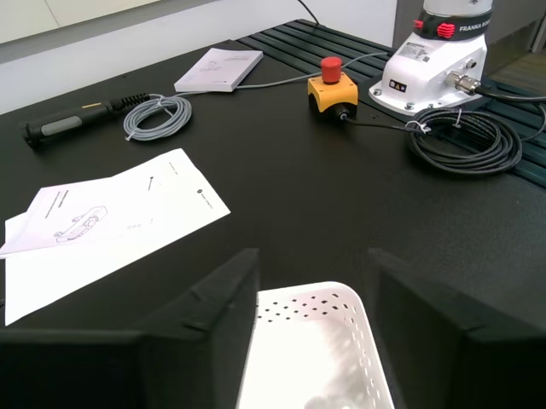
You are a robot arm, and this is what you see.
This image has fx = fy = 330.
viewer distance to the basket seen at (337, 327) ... 33.7cm.
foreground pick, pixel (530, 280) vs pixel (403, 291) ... Pixel (403, 291).
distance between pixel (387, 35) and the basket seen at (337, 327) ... 154.9cm.
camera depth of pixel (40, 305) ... 39.5cm.
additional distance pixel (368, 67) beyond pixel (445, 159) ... 29.2cm.
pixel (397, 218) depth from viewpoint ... 43.6cm.
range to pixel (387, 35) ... 151.7cm.
